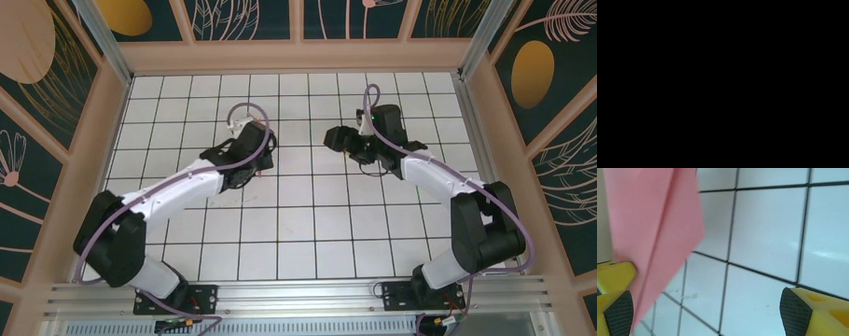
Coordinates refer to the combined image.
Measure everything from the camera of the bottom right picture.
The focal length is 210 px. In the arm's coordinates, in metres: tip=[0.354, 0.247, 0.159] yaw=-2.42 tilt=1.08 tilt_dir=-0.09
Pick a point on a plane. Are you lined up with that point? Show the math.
Plane: at (657, 215)
Going straight down, the gripper lands at: (840, 284)
Offset right in the image ~ -0.103 m
Offset up in the image ~ 0.066 m
Image right, in the arm's axes = (cos(yaw), sin(yaw)) = (cos(-2.42), sin(-2.42)) = (-0.751, -0.661)
Image up, in the arm's axes = (-sin(yaw), cos(yaw)) = (0.661, -0.751)
Move = offset right * image right + offset up * image up = -0.103 * (-0.751, -0.661) + 0.066 * (0.661, -0.751) = (0.121, 0.019) m
Target = tip + move = (0.354, 0.247) + (0.121, 0.019) = (0.475, 0.266) m
Distance to move = sqrt(0.121**2 + 0.019**2) = 0.122 m
Lined up (within 0.02 m)? 0.122 >= 0.02, so no
